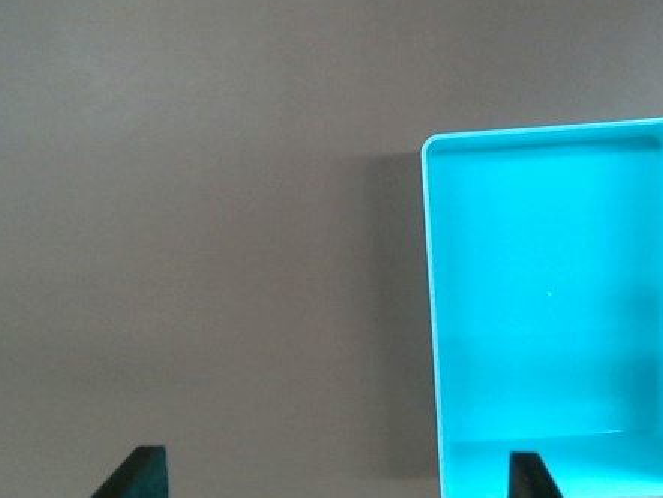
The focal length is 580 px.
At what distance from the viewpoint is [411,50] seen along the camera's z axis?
0.54m

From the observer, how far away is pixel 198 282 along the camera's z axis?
0.59 m

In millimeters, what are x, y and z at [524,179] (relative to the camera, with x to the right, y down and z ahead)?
(186, -67, 545)

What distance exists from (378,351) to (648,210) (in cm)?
29.9

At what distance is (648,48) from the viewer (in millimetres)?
517

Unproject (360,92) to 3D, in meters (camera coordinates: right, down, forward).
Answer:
(0.028, -0.149, 0.551)

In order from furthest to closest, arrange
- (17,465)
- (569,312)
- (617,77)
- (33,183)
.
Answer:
(17,465) > (33,183) > (569,312) > (617,77)

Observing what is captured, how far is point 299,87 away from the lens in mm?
556

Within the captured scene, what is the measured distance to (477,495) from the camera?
20.04 inches

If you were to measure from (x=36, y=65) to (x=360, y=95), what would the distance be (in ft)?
1.02

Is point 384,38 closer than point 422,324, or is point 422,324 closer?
point 384,38

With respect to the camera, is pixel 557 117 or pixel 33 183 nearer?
pixel 557 117

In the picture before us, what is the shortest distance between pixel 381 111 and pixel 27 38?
1.130 feet

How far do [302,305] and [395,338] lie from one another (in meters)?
0.10

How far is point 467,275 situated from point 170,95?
1.101ft

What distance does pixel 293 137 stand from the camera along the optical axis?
0.56 m

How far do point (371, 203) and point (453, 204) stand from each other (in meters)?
0.08

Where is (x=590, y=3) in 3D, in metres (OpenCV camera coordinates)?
(0.240, -0.228, 0.517)

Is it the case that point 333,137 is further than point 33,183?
No

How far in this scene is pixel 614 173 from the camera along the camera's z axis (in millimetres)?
535

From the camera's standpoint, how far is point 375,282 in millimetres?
576

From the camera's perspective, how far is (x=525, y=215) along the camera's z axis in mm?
550

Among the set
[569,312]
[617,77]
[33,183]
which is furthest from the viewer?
[33,183]
